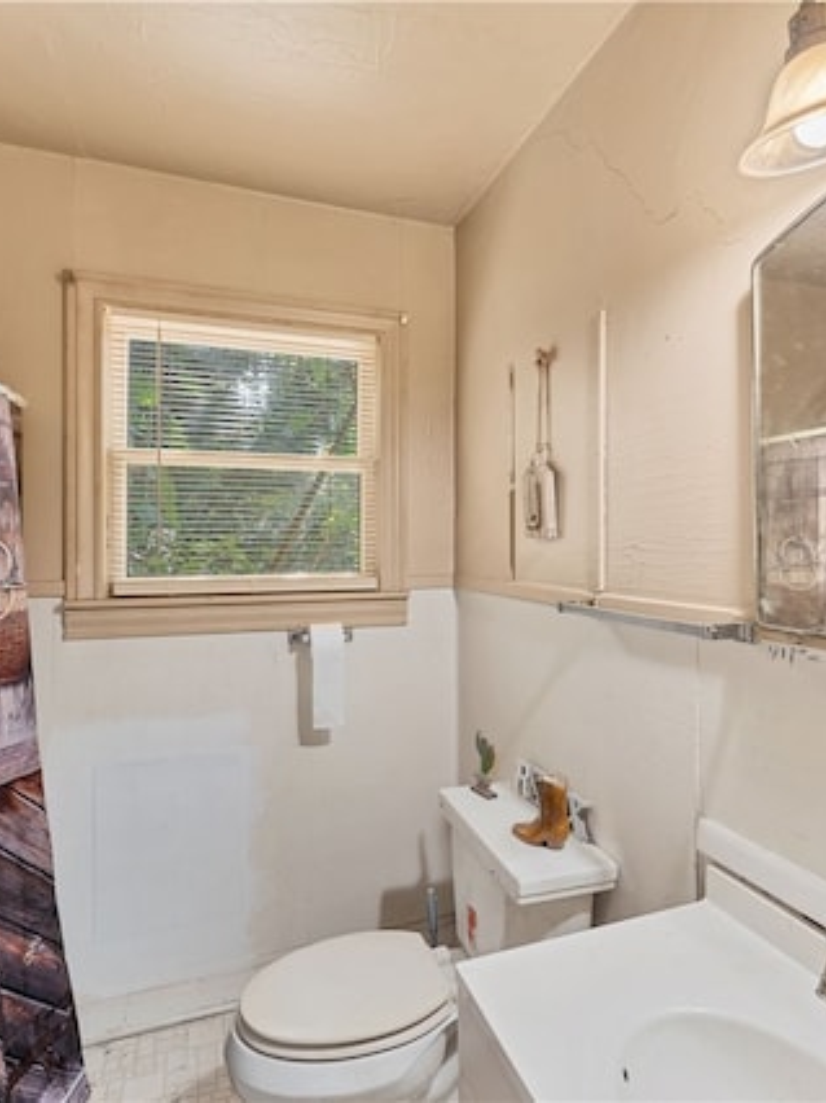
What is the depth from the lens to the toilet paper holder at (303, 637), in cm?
208.8
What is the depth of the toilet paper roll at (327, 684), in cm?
204.5
